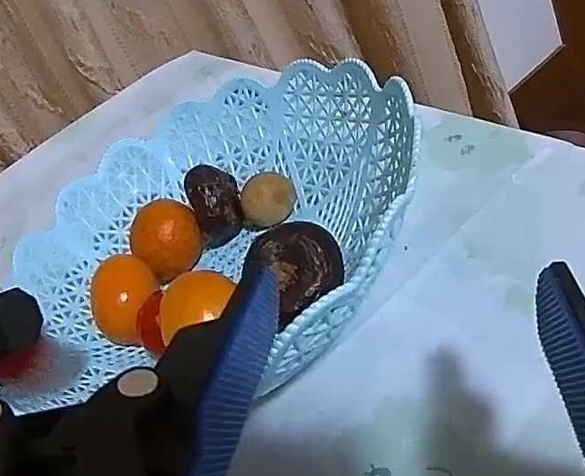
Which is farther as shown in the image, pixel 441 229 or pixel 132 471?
pixel 441 229

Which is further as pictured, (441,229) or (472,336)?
(441,229)

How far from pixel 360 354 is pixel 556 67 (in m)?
1.46

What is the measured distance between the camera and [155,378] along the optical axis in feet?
0.28

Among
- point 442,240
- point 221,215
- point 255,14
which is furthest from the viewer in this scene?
point 255,14

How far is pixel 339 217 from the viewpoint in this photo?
0.26 metres

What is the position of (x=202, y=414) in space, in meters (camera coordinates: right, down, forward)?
(-0.015, 0.028, 0.083)

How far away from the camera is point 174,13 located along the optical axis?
82.8cm

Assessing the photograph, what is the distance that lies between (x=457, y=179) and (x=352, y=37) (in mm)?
743

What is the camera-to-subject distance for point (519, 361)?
16.2cm

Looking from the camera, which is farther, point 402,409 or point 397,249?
point 397,249

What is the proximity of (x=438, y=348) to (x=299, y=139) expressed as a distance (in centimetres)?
14.4

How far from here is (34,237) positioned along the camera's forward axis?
27.5cm

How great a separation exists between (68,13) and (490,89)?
79.1 cm

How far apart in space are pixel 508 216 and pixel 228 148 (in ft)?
0.53

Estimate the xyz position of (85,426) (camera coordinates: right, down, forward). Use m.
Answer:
(-0.032, 0.029, 0.076)

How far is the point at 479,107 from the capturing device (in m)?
1.05

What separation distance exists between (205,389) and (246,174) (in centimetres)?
22.3

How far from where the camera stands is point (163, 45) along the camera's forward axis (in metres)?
0.85

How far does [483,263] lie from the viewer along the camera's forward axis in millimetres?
198

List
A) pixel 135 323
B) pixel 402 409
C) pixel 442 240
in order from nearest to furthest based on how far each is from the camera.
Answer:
pixel 402 409 → pixel 442 240 → pixel 135 323

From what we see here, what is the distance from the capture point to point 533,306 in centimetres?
17.4

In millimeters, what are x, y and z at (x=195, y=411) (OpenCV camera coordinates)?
(-16, 27, 83)
